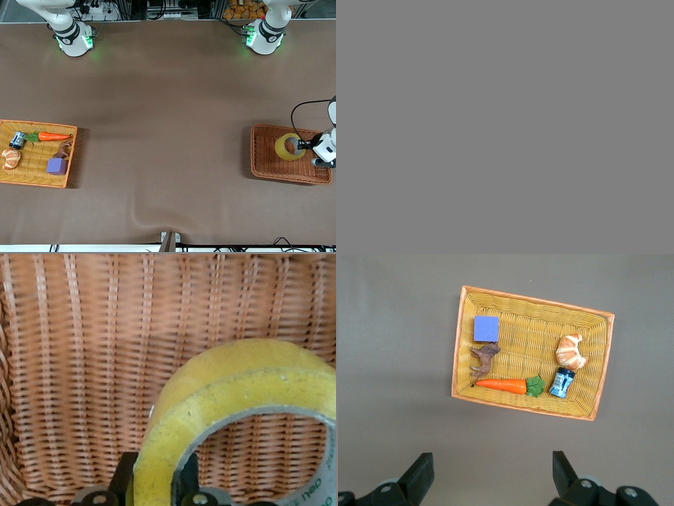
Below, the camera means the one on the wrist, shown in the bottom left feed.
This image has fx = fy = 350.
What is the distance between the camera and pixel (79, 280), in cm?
22.4 cm

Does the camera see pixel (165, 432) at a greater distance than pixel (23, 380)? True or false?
False

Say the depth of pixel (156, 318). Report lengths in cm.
23.2 cm

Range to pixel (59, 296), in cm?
22.6 cm

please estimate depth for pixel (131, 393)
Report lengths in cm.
24.8 cm

